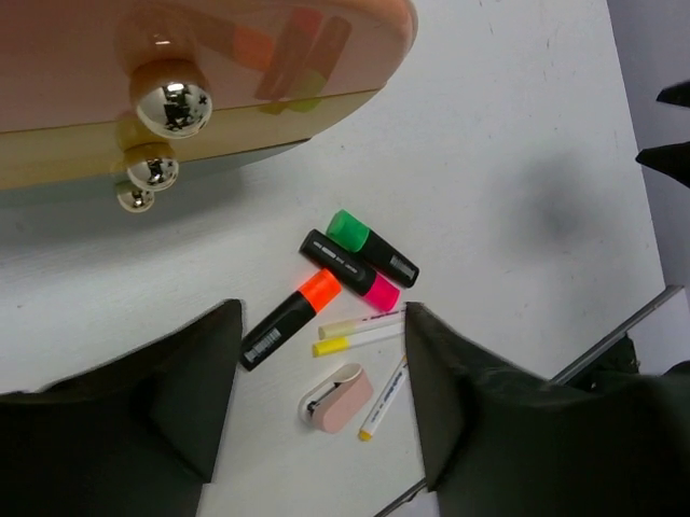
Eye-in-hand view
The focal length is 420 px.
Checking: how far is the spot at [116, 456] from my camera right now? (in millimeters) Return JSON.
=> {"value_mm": 64}
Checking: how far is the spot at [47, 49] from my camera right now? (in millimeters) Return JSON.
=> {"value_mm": 99}
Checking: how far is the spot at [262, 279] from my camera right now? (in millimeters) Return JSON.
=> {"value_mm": 354}
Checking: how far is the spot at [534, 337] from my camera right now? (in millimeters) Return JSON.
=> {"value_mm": 522}
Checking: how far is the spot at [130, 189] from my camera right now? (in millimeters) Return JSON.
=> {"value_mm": 249}
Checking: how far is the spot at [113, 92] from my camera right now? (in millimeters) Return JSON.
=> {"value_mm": 126}
